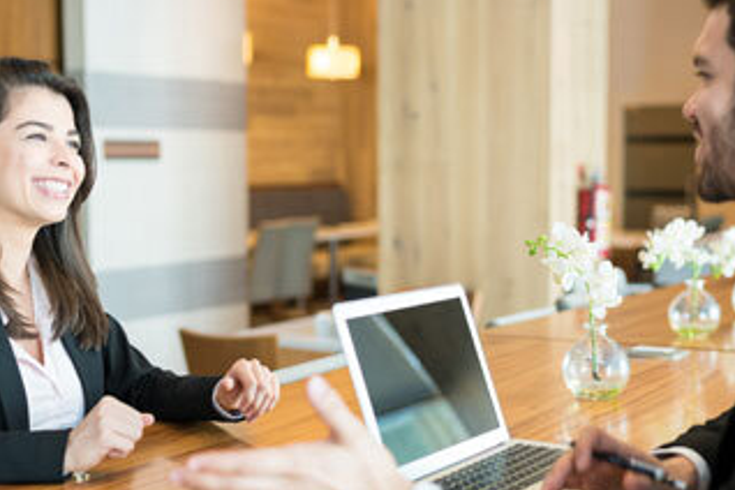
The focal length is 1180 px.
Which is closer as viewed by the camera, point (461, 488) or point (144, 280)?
point (461, 488)

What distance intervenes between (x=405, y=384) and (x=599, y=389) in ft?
2.30

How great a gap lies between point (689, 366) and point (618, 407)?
0.56 meters

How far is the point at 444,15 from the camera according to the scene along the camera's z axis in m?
5.66

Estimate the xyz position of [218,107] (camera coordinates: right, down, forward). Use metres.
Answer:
(-0.75, -0.69, 6.01)

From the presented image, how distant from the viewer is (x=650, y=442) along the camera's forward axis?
1908 mm

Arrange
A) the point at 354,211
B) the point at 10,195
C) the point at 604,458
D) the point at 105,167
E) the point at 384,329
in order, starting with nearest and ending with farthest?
the point at 604,458
the point at 384,329
the point at 10,195
the point at 105,167
the point at 354,211

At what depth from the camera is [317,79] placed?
11648 mm

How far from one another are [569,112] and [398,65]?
0.86 metres

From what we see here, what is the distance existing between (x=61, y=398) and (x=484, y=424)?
0.76m

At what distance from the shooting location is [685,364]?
2738mm

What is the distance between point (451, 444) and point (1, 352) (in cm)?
78

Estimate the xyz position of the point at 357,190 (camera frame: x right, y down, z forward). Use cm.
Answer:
(-10, -55, 1207)

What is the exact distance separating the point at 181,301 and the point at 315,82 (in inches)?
240

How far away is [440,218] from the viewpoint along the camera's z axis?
5716 millimetres

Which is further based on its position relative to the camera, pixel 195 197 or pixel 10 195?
pixel 195 197

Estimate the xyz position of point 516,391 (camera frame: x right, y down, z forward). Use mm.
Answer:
(301, 296, 2352)

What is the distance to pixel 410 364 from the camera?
169 cm

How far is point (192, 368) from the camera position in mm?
3769

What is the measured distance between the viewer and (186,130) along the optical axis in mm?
5807

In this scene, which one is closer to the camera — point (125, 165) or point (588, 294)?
point (588, 294)

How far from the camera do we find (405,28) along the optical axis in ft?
18.9

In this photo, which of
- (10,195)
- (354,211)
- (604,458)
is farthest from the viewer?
(354,211)
